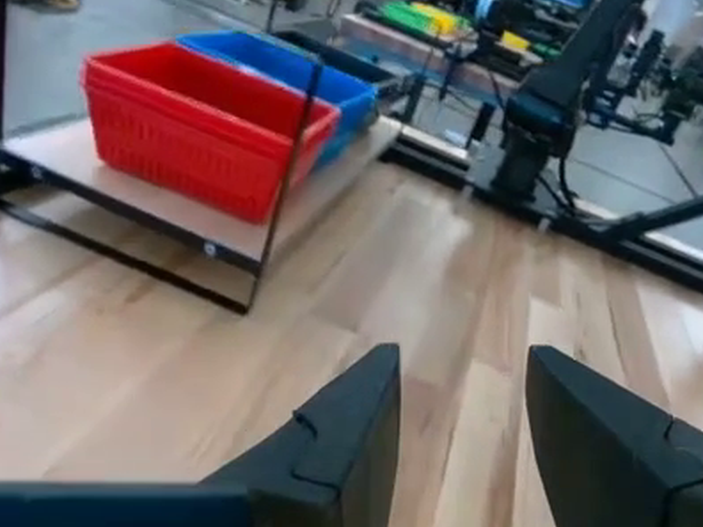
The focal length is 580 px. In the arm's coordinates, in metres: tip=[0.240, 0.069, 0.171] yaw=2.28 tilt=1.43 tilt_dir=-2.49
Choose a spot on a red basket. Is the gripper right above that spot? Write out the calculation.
Red basket: pixel (194, 119)
Where the gripper would land: below the picture
Offset right in the picture ≈ -0.144 m
Offset up in the picture ≈ 0.292 m
Picture right, in the arm's axes = (cos(yaw), sin(yaw)) = (cos(2.28), sin(2.28)) = (-0.651, 0.759)
Picture up, in the arm's axes = (-sin(yaw), cos(yaw)) = (-0.759, -0.651)
Move = offset right · picture right + offset up · picture up = -0.144 · (-0.651, 0.759) + 0.292 · (-0.759, -0.651) = (-0.128, -0.299) m
New position = tip + move = (0.240, 0.069) + (-0.128, -0.299) = (0.112, -0.230) m
Length of the move = √((-0.128)² + (-0.299)²) = 0.325 m
Lined up (within 0.02 m)? 0.325 ≥ 0.02, so no
